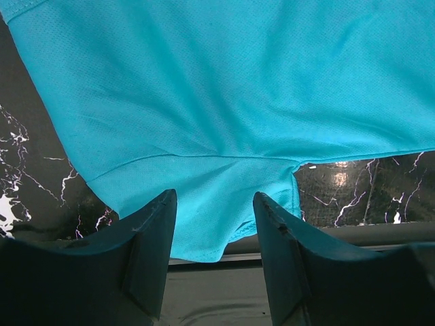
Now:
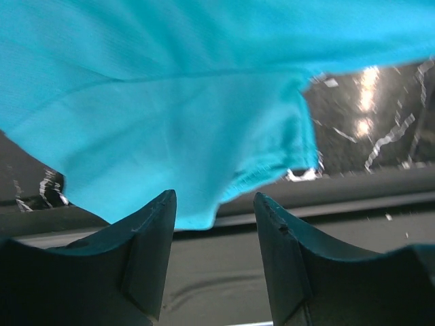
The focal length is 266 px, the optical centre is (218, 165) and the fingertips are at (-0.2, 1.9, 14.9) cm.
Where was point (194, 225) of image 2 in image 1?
[207, 258]
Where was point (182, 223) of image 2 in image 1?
[197, 256]
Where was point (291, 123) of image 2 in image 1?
[285, 193]
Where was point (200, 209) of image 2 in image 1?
[213, 245]
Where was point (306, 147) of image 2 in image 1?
[294, 208]
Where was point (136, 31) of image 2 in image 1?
[193, 128]
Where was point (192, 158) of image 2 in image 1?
[213, 208]
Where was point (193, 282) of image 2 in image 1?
[199, 307]
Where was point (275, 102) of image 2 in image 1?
[276, 179]
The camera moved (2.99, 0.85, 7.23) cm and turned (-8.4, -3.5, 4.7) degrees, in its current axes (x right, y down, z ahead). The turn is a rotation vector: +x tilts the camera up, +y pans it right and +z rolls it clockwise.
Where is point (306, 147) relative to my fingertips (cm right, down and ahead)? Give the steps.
Same point in image 1: (294, 208)
Lens distortion: small
Without the rotation = (294, 208) rotated by (8.4, 3.5, -4.7) degrees = (313, 162)
Shift in y = 162 − 147 = 15 px
Pixels from centre = 162 − 165 = -3 px
Depth = (focal length × move down − pixels from centre × move ahead) / shift = (266 × 0.85 − (-3) × 7.23) / 15 = (226.1 − (-21.69)) / 15 = 247.79 / 15 = 16.5 cm
Right of the camera = (x − centre x) × depth / focal length = (306 − 218) × 16.5 / 266 = 5.5 cm
Down from the camera = (y − centre y) × depth / focal length = (147 − 165) × 16.5 / 266 = -1.1 cm
Offset = (right, down, depth) − fingertips = (5.5, -1.1, 16.5) − (-0.2, 1.9, 14.9) = (5.7, -3.0, 1.6) cm
Is that point where the fingertips would close? no
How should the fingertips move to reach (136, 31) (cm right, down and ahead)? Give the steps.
Same point in image 1: (193, 128)
Lens distortion: small
Without the rotation = (193, 128) rotated by (8.4, 3.5, -4.7) degrees = (204, 89)
Shift in x = 204 − 136 = 68 px
Pixels from centre = 204 − 218 = -14 px
Depth = (focal length × move right − pixels from centre × move ahead) / shift = (266 × 2.99 − (-14) × 7.23) / 68 = (795.34 − (-101.22)) / 68 = 896.56 / 68 = 13.2 cm
Right of the camera = (x − centre x) × depth / focal length = (136 − 218) × 13.2 / 266 = -4.1 cm
Down from the camera = (y − centre y) × depth / focal length = (31 − 165) × 13.2 / 266 = -6.6 cm
Offset = (right, down, depth) − fingertips = (-4.1, -6.6, 13.2) − (-0.2, 1.9, 14.9) = (-3.9, -8.5, -1.7) cm
Is that point where the fingertips would close? no
